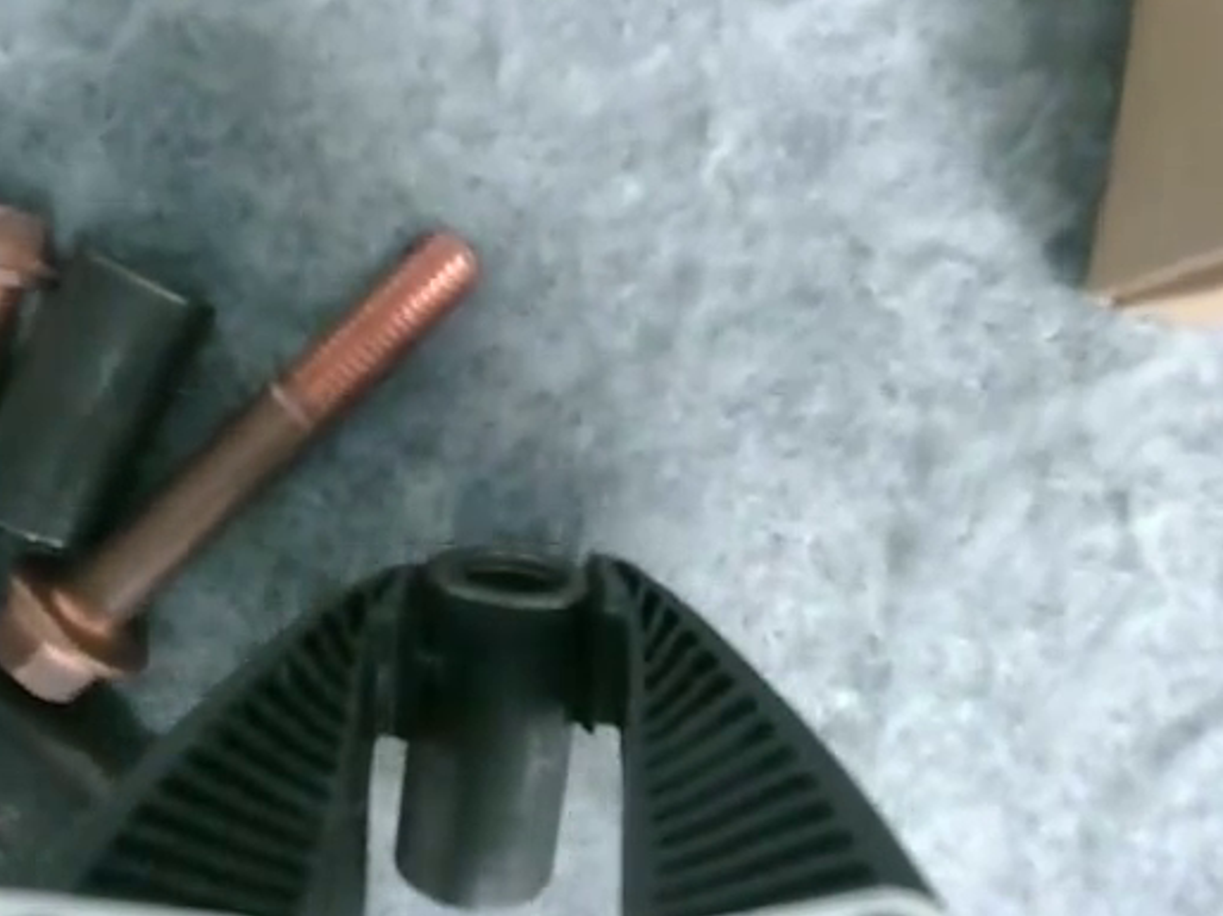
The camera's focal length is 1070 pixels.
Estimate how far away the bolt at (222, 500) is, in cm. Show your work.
Physical span ≈ 6.3 cm
Edges: (10, 675), (431, 329)
Span in the image = √((431 - 10)² + (675 - 329)²) = 545 px
Depth = focal length × physical span / span in the image = 1070 × 6.3 / 545 = 12.4 cm
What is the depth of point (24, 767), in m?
0.12
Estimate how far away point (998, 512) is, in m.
0.13
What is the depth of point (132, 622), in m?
0.13
